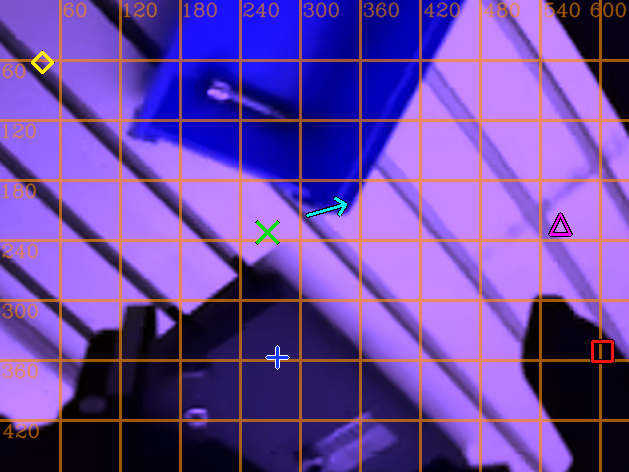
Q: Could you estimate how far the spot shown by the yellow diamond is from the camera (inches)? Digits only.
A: 14.6
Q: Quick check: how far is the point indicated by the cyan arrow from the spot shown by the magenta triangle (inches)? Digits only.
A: 6.5
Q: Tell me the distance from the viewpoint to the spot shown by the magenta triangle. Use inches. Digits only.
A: 17.4
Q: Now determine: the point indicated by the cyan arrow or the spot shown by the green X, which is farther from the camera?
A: spot shown by the green X
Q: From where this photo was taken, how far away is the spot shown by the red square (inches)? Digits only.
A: 5.7
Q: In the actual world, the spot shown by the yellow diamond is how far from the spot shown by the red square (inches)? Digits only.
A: 12.6
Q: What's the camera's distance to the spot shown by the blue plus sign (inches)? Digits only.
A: 18.1
